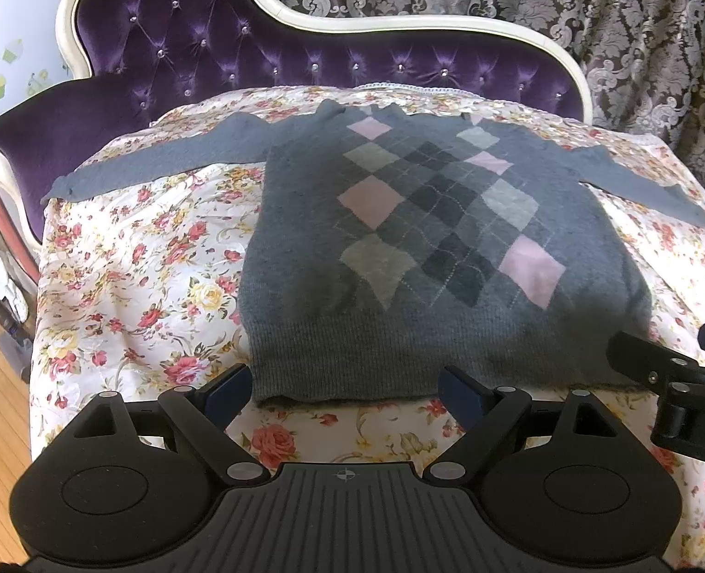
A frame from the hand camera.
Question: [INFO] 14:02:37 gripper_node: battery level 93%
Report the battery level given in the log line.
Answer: The battery level is 93%.

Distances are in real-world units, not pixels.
Question: The spot at (600, 388) to the spot at (88, 416), how far?
Answer: 25.5 cm

Question: Which sits further from the lens, the spot at (600, 388) or the small grey sweater located at (442, 241)?
Answer: the small grey sweater located at (442, 241)

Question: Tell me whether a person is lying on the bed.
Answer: No, nobody is.

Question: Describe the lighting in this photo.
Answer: The scene is bright and fairly evenly lit.

Question: Let me know the depth of the floral cover located at (127, 279).
Answer: 27.9 cm

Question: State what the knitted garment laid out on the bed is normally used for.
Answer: It is worn on the upper body to keep warm.

Question: Let me check the distance from the small grey sweater located at (442, 241) to the floral cover located at (127, 279).
Answer: 29.0 cm

